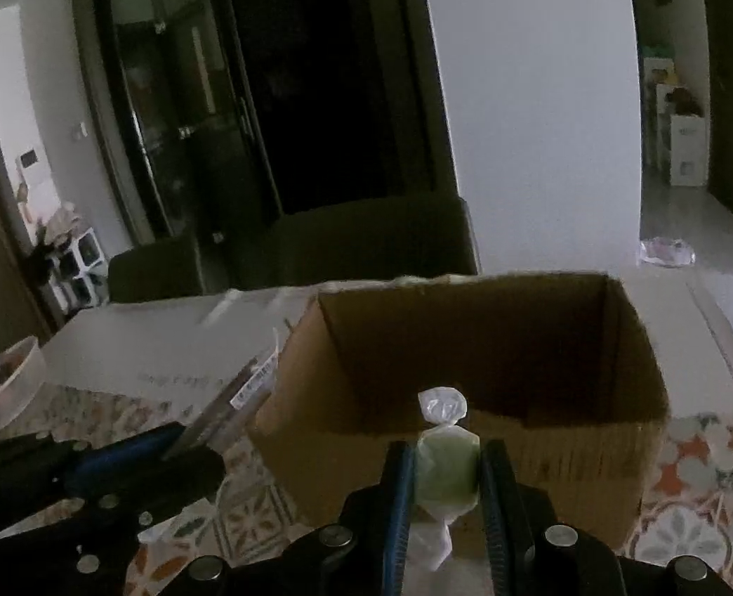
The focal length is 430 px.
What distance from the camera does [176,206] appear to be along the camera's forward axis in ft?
6.247

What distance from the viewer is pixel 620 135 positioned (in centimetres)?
108.1

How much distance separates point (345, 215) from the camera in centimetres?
72.8

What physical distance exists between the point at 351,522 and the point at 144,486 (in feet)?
0.246

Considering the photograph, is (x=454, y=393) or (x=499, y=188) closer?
(x=454, y=393)

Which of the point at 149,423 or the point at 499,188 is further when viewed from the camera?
the point at 499,188

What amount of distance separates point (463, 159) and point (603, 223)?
503 mm

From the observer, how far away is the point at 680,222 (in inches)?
85.80

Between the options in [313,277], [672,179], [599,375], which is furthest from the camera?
[672,179]

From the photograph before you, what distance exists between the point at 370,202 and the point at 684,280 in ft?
1.662

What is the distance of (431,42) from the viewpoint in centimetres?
112.0

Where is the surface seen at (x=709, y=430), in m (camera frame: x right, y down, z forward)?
(0.303, 0.116, 0.285)

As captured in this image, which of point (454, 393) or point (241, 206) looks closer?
point (454, 393)

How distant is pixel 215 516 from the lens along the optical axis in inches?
14.39

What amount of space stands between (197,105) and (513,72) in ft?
4.111

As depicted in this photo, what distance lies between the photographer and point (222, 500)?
0.381m

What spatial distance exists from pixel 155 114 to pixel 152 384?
1.570 metres

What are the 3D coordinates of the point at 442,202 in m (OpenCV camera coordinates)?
(0.117, -0.151, 0.668)

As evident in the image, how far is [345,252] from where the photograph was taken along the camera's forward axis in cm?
73.4

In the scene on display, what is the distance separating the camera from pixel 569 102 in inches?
42.85

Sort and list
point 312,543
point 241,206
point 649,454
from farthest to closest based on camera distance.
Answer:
1. point 241,206
2. point 649,454
3. point 312,543

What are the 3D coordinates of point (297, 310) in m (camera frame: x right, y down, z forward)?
(-0.109, 0.018, 0.679)

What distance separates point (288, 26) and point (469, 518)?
1661 millimetres
